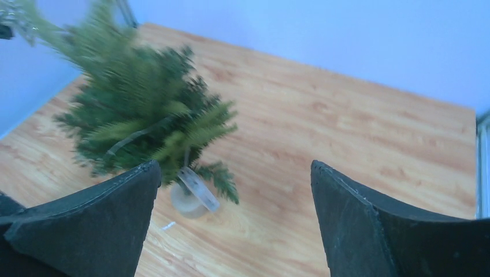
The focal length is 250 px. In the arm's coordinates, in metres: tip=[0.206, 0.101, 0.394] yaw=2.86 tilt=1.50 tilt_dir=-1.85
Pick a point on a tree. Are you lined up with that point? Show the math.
Tree: pixel (145, 115)
Spot straight below the gripper: (248, 266)
Gap right in the image: about -0.100 m
Gap up in the image: about 0.099 m
Image right, in the arm's axes = (cos(yaw), sin(yaw)) = (cos(2.86), sin(2.86)) = (-0.961, 0.278)
Image up, in the arm's axes = (-sin(yaw), cos(yaw)) = (-0.278, -0.961)
Move = gap right * image right + gap up * image up = -0.100 * (-0.961, 0.278) + 0.099 * (-0.278, -0.961) = (0.069, -0.123) m
New position = tip + move = (0.206, 0.101) + (0.069, -0.123) = (0.275, -0.022) m
Distance to move = sqrt(0.069^2 + (-0.123)^2) = 0.141 m
Lined up (within 0.02 m)? 0.141 >= 0.02, so no
